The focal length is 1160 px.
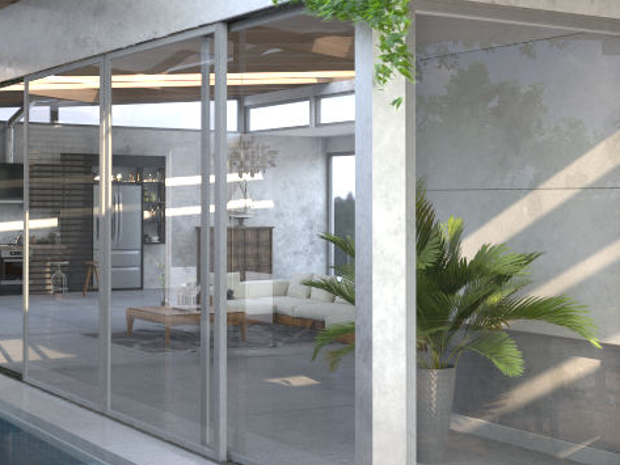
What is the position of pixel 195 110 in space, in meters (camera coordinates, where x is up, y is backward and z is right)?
(0.78, -7.43, -0.73)

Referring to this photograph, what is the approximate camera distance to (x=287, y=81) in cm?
665

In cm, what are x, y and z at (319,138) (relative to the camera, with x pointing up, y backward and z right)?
(52, -638, 5)

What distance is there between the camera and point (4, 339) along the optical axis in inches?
527

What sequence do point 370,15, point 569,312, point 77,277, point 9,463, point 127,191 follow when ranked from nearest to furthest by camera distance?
point 370,15, point 569,312, point 9,463, point 127,191, point 77,277

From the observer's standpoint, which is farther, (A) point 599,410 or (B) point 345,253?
(A) point 599,410

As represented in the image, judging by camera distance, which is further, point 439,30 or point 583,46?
point 583,46

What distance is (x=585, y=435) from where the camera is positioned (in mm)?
6717

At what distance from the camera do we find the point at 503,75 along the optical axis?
250 inches

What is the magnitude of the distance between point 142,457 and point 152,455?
4.0 inches

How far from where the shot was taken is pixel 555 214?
657 cm

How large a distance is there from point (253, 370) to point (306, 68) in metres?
1.85

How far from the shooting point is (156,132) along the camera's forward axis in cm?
793

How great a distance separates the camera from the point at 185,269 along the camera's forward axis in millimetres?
7577

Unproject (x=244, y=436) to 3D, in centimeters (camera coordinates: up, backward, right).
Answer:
(-125, -712, -40)

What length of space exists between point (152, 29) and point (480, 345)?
3.26m

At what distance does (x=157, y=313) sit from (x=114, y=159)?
4.33 ft

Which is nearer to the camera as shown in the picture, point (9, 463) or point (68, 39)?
point (9, 463)

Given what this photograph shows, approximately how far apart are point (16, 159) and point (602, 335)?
15.3 metres

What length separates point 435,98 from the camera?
6.10 meters

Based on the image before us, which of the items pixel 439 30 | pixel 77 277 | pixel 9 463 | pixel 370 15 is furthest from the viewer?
pixel 77 277

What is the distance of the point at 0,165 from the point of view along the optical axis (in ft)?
65.1

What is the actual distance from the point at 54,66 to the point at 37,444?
3289 millimetres
